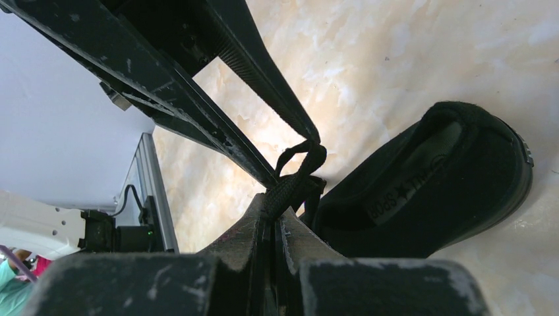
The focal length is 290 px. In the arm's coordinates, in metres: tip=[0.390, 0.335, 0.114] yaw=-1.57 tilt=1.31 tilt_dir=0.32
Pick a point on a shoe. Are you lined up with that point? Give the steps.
Shoe: at (437, 187)
Spot straight below the gripper: (371, 212)
Offset right in the picture ≈ 0.069 m
Offset up in the picture ≈ 0.000 m
Picture right, in the arm's axes = (cos(yaw), sin(yaw)) = (cos(-1.57), sin(-1.57)) = (0.001, -1.000)
Picture up, in the arm's axes = (-sin(yaw), cos(yaw)) = (1.000, 0.001)
Move = offset right × picture right + offset up × picture up = 0.069 × (0.001, -1.000) + 0.000 × (1.000, 0.001) = (0.000, -0.069) m
Target = tip + move = (0.390, 0.335) + (0.000, -0.069) = (0.390, 0.266) m
Length of the move = √(0.000² + (-0.069)²) = 0.069 m
Lined up (within 0.02 m)? 0.069 ≥ 0.02, so no
